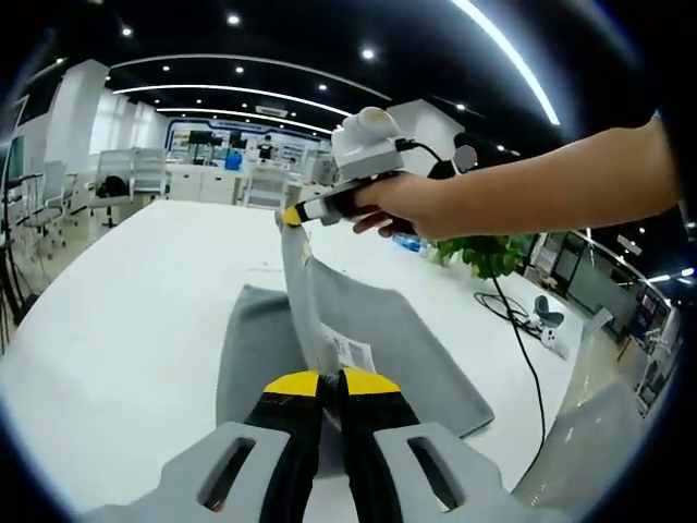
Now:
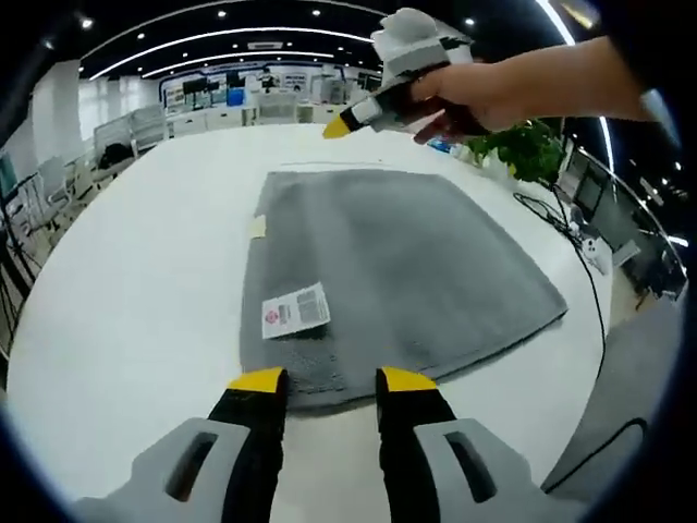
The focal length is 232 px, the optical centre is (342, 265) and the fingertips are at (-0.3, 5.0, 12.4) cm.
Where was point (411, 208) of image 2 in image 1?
[361, 328]
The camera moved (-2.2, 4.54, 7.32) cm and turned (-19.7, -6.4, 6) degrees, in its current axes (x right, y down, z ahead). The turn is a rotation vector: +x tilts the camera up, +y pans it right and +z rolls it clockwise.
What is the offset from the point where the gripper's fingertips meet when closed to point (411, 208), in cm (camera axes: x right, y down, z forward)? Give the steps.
Same point in image 1: (361, 328)
Lens distortion: too large to triangulate
Depth by eye: about 32.8 cm
Right of the camera: about 10.2 cm
Down from the camera: about -8.4 cm
From the fingertips = (right, down, depth) - fingertips = (10.2, -8.4, 32.8) - (-0.3, 5.0, 12.4) = (10.5, -13.4, 20.4) cm
If I closed now, would that point be between the fingertips? no
